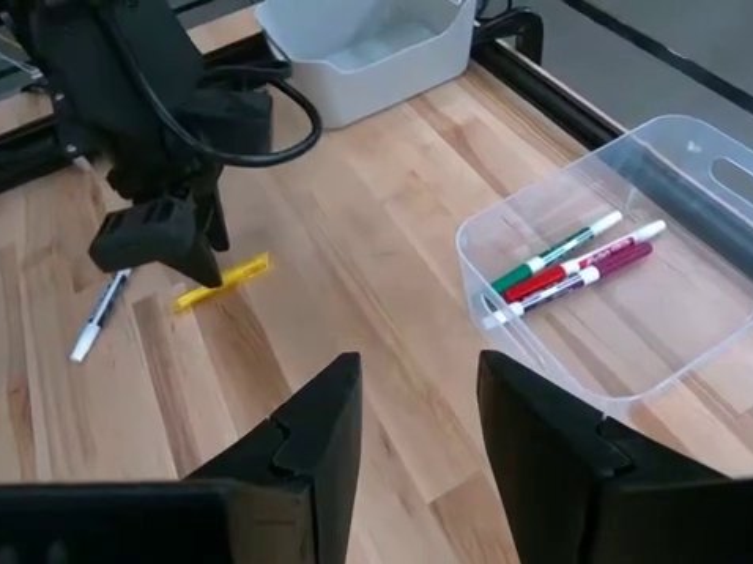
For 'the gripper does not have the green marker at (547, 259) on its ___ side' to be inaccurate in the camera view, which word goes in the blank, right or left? Right.
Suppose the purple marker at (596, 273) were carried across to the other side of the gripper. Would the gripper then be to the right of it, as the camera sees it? Yes.
